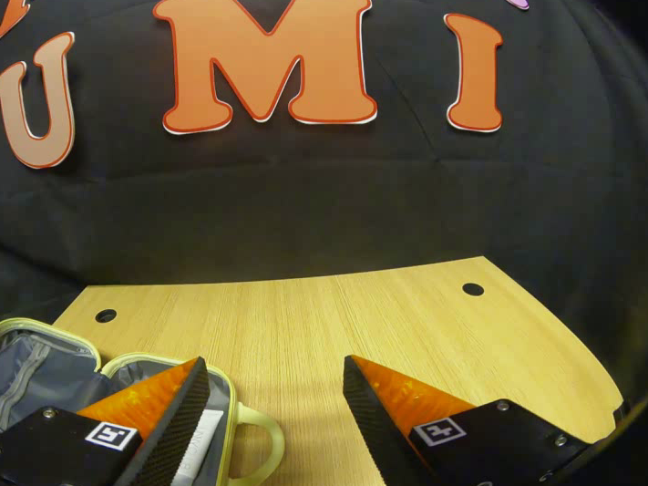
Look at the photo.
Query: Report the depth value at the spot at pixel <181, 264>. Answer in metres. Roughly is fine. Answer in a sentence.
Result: Measured from the camera, the spot at pixel <181, 264> is 0.59 m away.
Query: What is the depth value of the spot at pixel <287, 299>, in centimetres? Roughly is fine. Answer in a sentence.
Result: The distance between the lens and the spot at pixel <287, 299> is 61 cm.
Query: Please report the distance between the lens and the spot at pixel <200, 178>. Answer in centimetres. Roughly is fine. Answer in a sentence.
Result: The camera sees the spot at pixel <200, 178> at a depth of 50 cm.
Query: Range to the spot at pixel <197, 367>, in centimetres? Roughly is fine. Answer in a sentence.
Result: The spot at pixel <197, 367> lies at roughly 13 cm from the camera.
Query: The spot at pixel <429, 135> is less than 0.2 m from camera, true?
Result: No.
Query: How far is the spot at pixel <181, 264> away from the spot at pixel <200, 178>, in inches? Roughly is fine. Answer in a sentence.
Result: Taking depth into account, the spot at pixel <181, 264> and the spot at pixel <200, 178> are 9 in apart.
